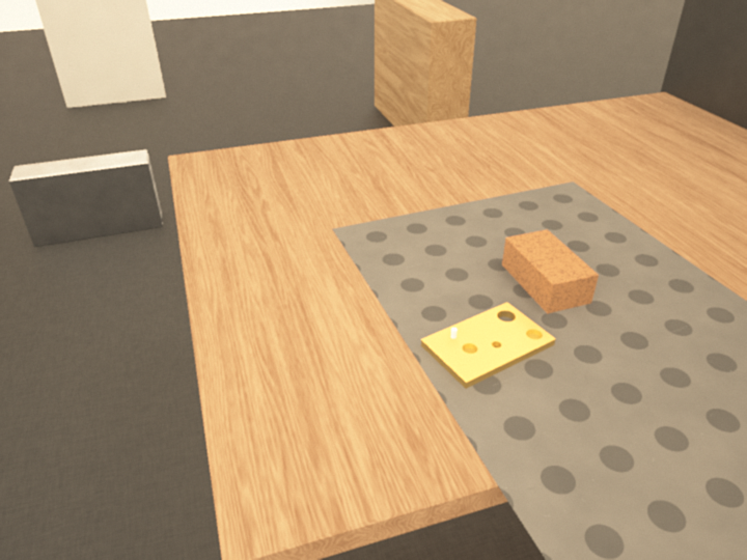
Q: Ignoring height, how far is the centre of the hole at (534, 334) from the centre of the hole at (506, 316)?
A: 3.8 centimeters
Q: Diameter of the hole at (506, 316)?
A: 2.0 centimeters
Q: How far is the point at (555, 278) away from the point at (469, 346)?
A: 12.5 centimeters
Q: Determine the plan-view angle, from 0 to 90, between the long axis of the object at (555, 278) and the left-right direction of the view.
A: 71°
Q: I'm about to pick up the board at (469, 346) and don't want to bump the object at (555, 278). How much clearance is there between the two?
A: 3.1 centimeters
